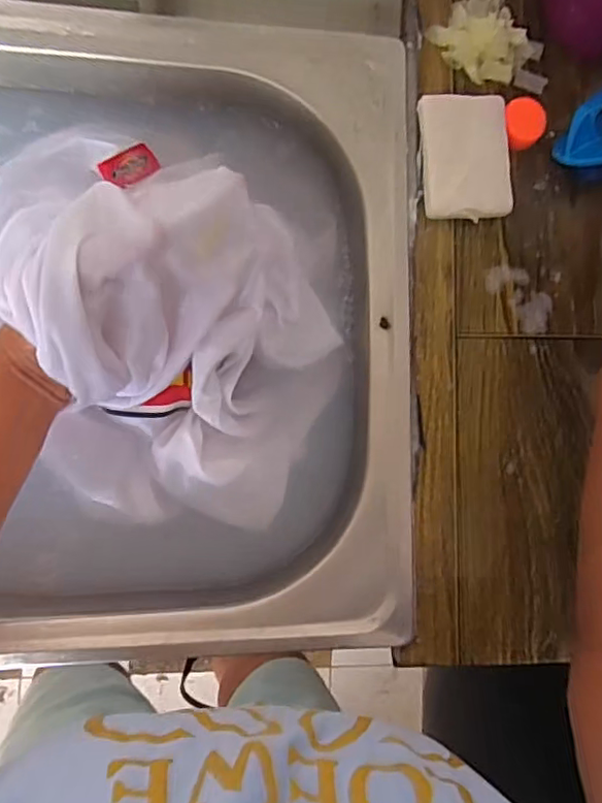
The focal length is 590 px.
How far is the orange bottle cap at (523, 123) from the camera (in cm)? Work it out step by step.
Edge pixels: (524, 96), (524, 150)
Real span ≈ 3.7 cm
Span in pixels = 150 − 96 = 54 px
Depth = focal length × real span ÷ span in pixels = 590 × 3.7 ÷ 54 = 40.4 cm
